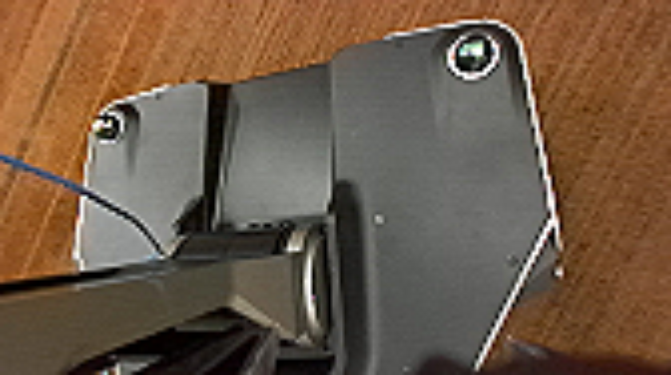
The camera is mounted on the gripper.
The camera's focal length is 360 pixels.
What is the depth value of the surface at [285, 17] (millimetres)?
798mm
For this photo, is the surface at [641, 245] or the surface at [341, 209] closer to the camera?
the surface at [341, 209]
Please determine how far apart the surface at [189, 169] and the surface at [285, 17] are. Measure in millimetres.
459mm
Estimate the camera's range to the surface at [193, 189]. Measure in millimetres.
510mm
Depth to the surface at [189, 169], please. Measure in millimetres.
518mm
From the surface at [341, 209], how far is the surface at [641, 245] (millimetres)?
509mm
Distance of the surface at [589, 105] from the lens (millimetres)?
610mm
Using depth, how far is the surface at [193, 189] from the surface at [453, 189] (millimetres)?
348mm
